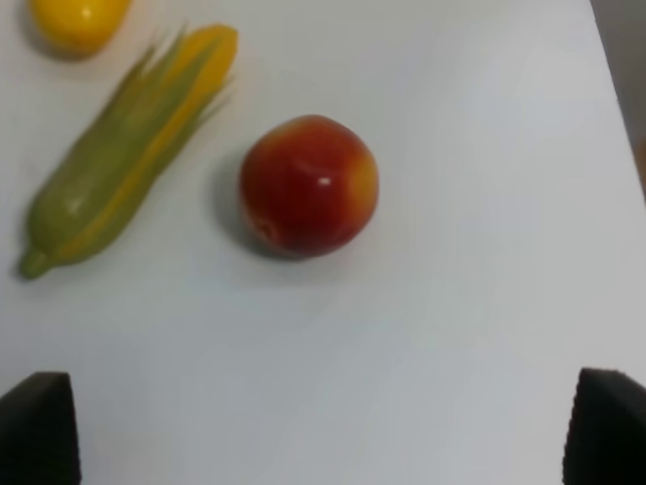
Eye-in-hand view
Estimate depth: the red apple at column 310, row 186. (in metres) Format: JSON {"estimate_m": 0.390}
Please report the distance between the lens and the corn ear at column 126, row 151. (in metres) Format: JSON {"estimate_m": 0.422}
quick q: the point at column 282, row 130 under 0.27m from the cam? Format: JSON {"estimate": false}
Find out if the point at column 340, row 330 is farther than 0.3m from the camera
Format: JSON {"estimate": true}
How far is the point at column 265, row 428 from where the picture was taken, in metres? Format: JSON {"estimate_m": 0.402}
Tell me the distance from the viewpoint to the point at column 163, row 455. (in metres) Format: JSON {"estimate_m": 0.389}
